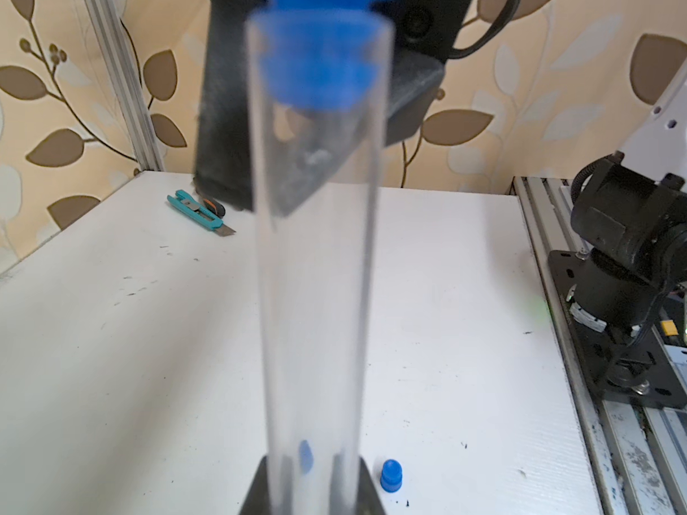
**Question:** Find the distance between the point at (676, 256) and the point at (496, 68). Report lengths in inches.
**Answer:** 14.9 inches

**Question:** How far does the camera sit from the point at (579, 81) (inches)?
**Answer:** 22.8 inches

**Question:** between the point at (339, 512) and the point at (511, 135) which is further from camera
**Answer:** The point at (511, 135)

**Question:** Give me the range from the camera to the point at (496, 68). Report lengths in inches.
**Answer:** 23.1 inches

**Question:** Report the depth value at the point at (676, 256). Report lengths in inches.
**Answer:** 12.5 inches

**Question:** What depth does the camera see the point at (633, 80) at (inches)?
**Answer:** 22.3 inches

